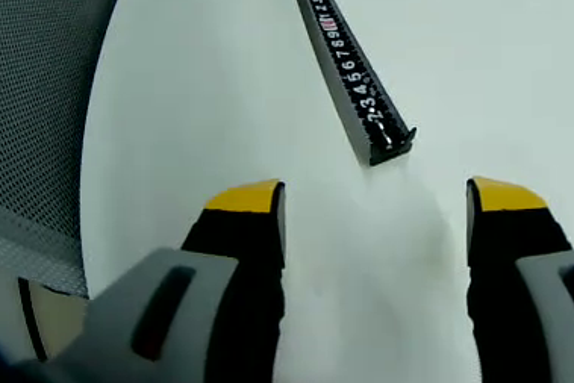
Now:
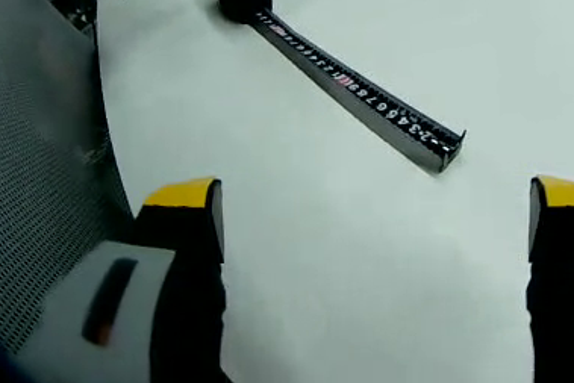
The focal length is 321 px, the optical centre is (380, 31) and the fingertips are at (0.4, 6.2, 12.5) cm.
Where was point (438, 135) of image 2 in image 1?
[388, 121]
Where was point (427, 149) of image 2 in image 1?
[366, 133]
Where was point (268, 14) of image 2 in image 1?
out of view
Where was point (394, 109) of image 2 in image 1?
[359, 73]
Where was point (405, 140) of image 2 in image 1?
[350, 111]
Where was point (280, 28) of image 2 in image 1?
out of view
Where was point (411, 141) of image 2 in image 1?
[354, 116]
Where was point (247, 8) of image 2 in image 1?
out of view
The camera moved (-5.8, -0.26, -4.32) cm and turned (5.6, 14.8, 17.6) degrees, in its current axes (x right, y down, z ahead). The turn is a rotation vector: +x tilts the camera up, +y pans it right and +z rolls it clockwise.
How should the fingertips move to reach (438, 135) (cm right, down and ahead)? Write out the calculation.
In image 1: (388, 121)
Lens distortion: small
Without the rotation = (388, 121) rotated by (-5.6, -14.8, -17.6) degrees = (338, 163)
Disparity in x = 338 - 438 = -100 px
Pixels from centre = 338 - 380 = -42 px
Depth = (focal length * move right - pixels from centre * move ahead) / disparity = (321 * (-5.8) - (-42) * (-4.32)) / (-100) = (-1861.8 - 181.44) / (-100) = -2043.24 / (-100) = 20.4 cm
Right of the camera ~ 3.9 cm
Down from the camera ~ 6.9 cm
Offset = (right, down, depth) - fingertips = (3.9, 6.9, 20.4) - (0.4, 6.2, 12.5) = (3.5, 0.7, 7.9) cm
Would closing now pinch that exact spot? no
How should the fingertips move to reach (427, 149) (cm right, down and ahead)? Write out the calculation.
In image 1: (366, 133)
Lens distortion: small
Without the rotation = (366, 133) rotated by (-5.6, -14.8, -17.6) degrees = (319, 185)
Disparity in x = 319 - 427 = -108 px
Pixels from centre = 319 - 380 = -61 px
Depth = (focal length * move right - pixels from centre * move ahead) / disparity = (321 * (-5.8) - (-61) * (-4.32)) / (-108) = (-1861.8 - 263.52) / (-108) = -2125.32 / (-108) = 19.7 cm
Right of the camera ~ 3.1 cm
Down from the camera ~ 7.6 cm
Offset = (right, down, depth) - fingertips = (3.1, 7.6, 19.7) - (0.4, 6.2, 12.5) = (2.7, 1.4, 7.2) cm
Would closing now pinch that exact spot? no
